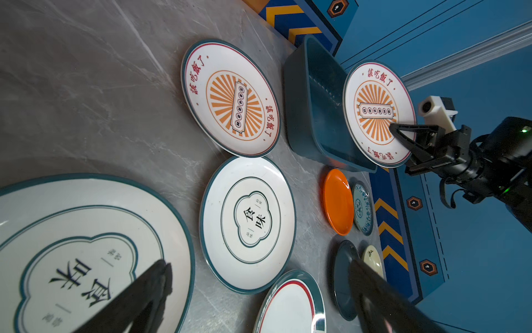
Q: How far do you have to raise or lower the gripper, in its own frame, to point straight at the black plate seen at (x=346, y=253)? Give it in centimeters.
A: down 29.2 centimeters
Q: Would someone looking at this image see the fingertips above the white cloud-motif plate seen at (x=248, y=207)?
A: no
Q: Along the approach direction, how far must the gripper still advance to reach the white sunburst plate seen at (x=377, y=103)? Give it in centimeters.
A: 28.4 centimeters
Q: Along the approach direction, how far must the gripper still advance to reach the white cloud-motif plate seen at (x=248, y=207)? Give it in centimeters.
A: 16.2 centimeters
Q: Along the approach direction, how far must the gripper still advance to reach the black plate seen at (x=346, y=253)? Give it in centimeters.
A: 24.4 centimeters
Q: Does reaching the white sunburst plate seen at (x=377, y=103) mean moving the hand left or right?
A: right
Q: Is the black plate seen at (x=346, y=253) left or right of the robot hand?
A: right
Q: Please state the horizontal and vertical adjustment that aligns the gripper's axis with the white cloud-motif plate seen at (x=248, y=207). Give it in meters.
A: left 0.014 meters, then down 0.093 meters
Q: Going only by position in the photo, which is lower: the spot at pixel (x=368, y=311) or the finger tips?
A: the spot at pixel (x=368, y=311)
